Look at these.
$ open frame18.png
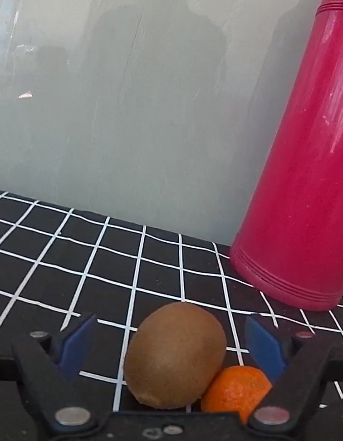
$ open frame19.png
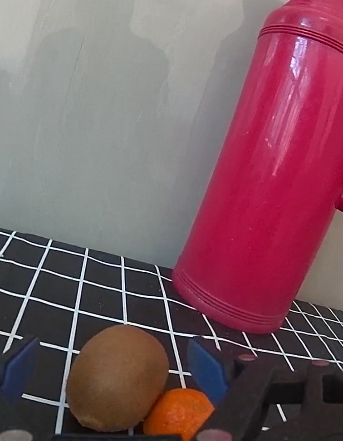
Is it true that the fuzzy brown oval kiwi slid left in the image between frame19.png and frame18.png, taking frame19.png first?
no
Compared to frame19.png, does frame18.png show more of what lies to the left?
yes
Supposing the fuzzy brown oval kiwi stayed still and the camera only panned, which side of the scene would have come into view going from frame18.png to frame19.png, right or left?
right
